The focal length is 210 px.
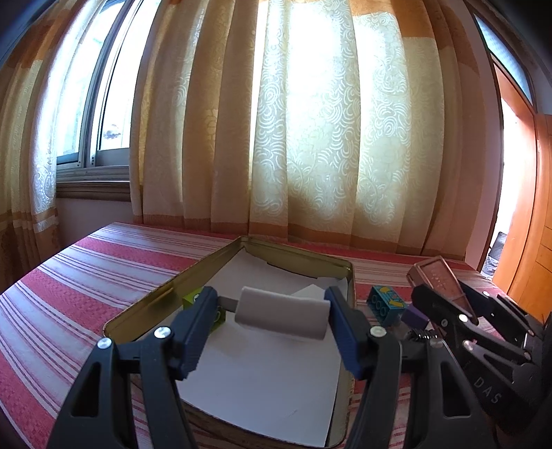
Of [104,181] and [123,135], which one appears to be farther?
[123,135]

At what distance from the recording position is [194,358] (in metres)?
0.070

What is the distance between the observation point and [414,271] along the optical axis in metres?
0.133

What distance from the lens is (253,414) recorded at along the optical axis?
11.4cm

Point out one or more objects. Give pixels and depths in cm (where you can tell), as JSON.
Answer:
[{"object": "striped cloth", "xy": [68, 276]}, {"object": "white block", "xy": [281, 313], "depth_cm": 9.8}, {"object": "open tin", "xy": [297, 257], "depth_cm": 35.0}]

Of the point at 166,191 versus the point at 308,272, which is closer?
the point at 308,272

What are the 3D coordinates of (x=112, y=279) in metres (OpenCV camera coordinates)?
(-0.252, 0.081, 0.249)

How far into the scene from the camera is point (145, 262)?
0.318 m

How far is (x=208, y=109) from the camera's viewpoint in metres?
0.402

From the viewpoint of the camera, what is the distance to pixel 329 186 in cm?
46.7

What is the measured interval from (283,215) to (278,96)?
26.5 centimetres

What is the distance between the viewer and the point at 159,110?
1.276 ft

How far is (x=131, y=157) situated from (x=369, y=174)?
1.963 feet

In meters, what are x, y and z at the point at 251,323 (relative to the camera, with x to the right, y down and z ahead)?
(-0.012, 0.049, 0.097)

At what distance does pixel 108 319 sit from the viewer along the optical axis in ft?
0.572

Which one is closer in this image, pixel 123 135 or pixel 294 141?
pixel 294 141

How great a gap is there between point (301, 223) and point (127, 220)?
0.502 m

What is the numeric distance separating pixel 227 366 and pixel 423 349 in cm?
16.6
